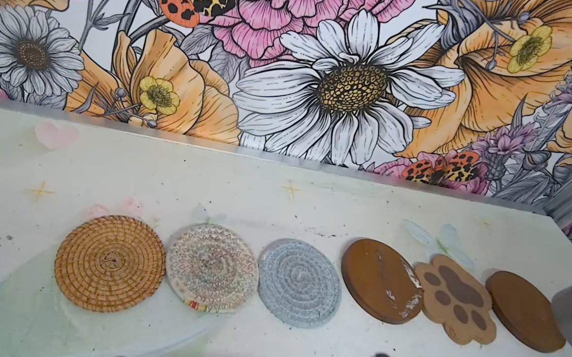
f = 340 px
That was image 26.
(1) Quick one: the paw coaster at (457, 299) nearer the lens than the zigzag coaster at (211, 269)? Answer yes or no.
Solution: no
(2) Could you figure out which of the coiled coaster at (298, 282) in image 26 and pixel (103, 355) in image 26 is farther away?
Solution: the coiled coaster at (298, 282) in image 26
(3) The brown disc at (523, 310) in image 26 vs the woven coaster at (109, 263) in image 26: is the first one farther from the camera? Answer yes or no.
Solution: yes
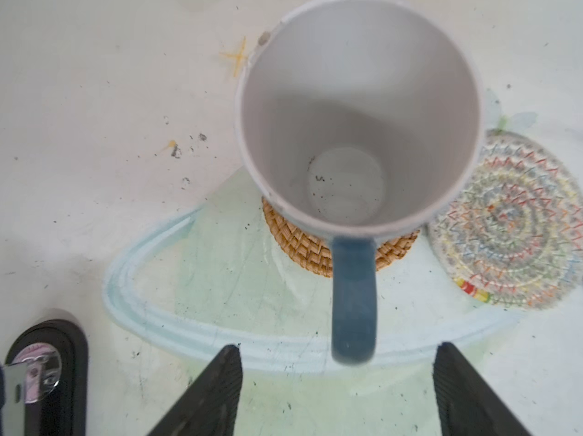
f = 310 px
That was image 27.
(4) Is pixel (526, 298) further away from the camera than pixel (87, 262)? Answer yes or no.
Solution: no
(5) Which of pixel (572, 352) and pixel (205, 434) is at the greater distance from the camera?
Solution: pixel (572, 352)
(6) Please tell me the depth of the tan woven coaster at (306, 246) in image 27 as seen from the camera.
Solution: 7.8 inches
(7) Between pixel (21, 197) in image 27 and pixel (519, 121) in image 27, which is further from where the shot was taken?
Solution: pixel (21, 197) in image 27
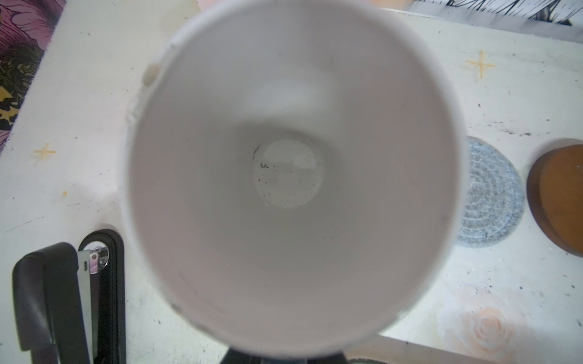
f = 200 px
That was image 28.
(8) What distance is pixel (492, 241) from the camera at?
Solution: 8.0 inches
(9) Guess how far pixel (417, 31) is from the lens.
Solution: 10.0 inches
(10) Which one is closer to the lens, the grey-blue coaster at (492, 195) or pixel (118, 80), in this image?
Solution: the grey-blue coaster at (492, 195)
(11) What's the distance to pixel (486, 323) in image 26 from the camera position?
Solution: 18.8 inches
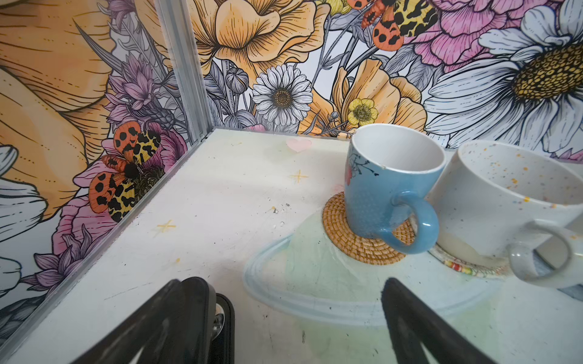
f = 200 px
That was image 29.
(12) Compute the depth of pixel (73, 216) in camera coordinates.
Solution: 10.1 inches
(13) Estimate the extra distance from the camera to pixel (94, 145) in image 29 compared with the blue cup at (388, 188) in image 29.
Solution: 3.8 inches
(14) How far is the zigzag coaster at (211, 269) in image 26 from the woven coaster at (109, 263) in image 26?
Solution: 4.2 inches
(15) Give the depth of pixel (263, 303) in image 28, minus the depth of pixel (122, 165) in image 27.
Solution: -6.4 inches
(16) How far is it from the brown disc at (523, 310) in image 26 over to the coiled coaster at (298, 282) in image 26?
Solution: 13.4 inches
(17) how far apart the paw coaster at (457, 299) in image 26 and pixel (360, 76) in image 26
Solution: 12.7 inches
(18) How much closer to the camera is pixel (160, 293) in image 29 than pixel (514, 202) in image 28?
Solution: 5.0 inches
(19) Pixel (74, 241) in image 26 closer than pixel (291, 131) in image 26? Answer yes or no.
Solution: yes
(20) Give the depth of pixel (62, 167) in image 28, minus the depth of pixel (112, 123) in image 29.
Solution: -2.6 inches
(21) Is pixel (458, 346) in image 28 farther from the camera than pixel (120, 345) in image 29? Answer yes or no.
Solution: yes
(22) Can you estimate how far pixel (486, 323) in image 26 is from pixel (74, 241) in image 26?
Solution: 20.4 inches
